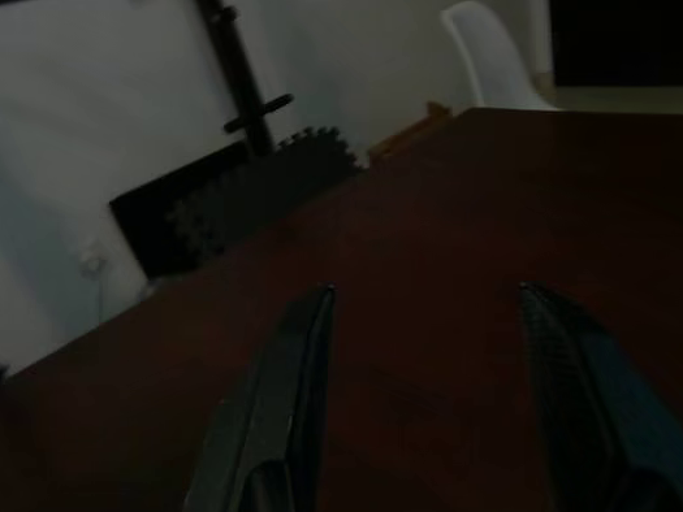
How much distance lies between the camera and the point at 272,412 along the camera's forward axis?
7.3 centimetres

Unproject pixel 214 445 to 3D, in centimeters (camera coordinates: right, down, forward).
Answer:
(-1.7, 2.5, 7.2)

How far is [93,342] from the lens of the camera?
0.426m

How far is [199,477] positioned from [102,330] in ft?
1.344

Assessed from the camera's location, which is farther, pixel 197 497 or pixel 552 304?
pixel 552 304

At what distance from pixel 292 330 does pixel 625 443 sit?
51 millimetres

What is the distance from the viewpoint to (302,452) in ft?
0.238

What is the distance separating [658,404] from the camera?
0.239 feet

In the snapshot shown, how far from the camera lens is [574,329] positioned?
85mm

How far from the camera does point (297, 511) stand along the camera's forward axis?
0.071 metres

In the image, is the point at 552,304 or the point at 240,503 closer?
the point at 240,503

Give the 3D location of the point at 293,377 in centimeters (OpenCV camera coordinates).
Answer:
(-0.7, 1.8, 7.8)

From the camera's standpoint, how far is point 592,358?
7.9cm

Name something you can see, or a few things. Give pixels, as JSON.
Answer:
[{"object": "white chair", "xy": [493, 51]}]

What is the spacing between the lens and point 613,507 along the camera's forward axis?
0.068 meters
